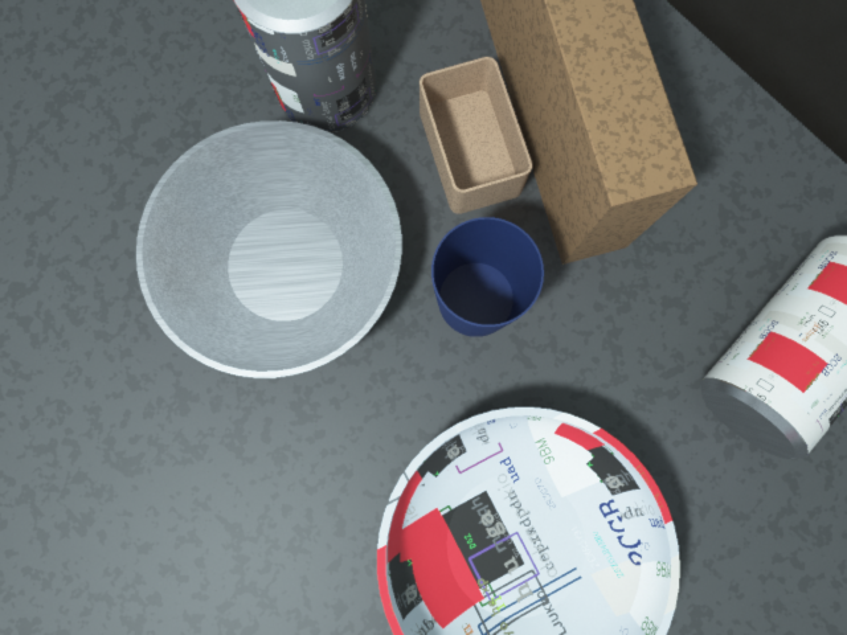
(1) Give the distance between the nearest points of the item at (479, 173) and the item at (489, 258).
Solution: About 1.2 inches
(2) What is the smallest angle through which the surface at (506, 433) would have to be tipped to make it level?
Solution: About 50°
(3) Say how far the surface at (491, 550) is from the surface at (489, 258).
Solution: About 6.9 inches
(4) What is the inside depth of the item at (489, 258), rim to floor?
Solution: About 3.0 inches
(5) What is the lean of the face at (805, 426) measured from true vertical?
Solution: About 65°
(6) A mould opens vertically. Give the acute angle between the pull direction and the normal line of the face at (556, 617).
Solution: About 29°
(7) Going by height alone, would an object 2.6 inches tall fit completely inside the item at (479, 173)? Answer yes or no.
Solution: No
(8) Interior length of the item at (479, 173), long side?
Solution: About 3.0 inches
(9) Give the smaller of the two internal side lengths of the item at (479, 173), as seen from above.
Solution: About 1.8 inches
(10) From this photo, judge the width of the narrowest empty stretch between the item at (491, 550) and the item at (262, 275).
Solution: About 2.7 inches
